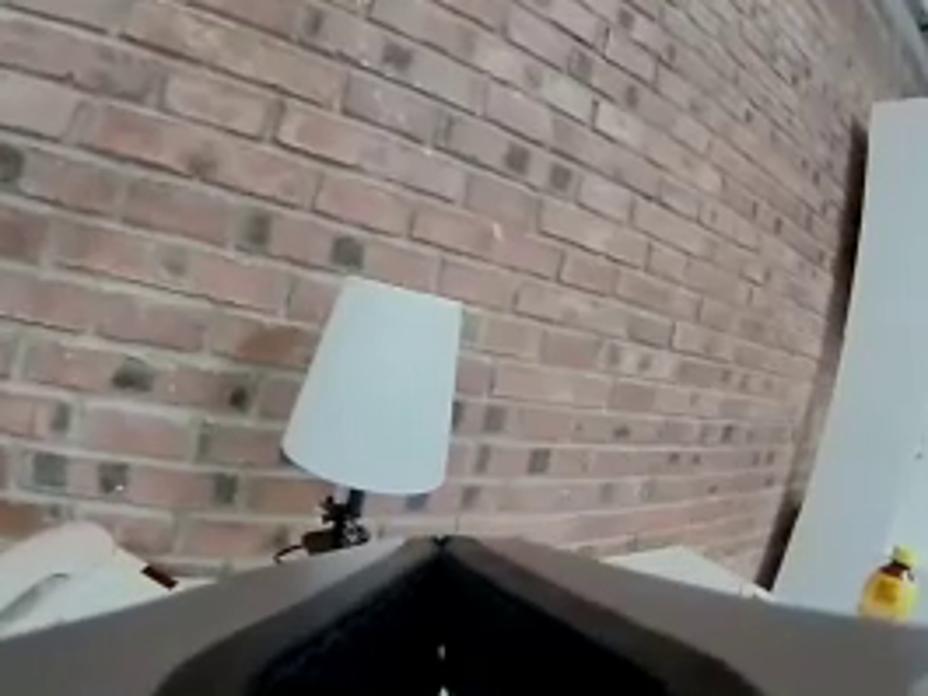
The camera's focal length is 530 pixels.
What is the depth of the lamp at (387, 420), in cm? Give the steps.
Real size ≈ 14.2 cm
Edges: (294, 411), (451, 427)
Size in pixels = √((451 − 294)² + (427 − 411)²) = 158 px
Distance = focal length × real size ÷ size in pixels = 530 × 14.2 ÷ 158 = 47.6 cm
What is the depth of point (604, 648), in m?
0.063
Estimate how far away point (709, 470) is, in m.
1.043
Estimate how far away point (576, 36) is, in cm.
73.4
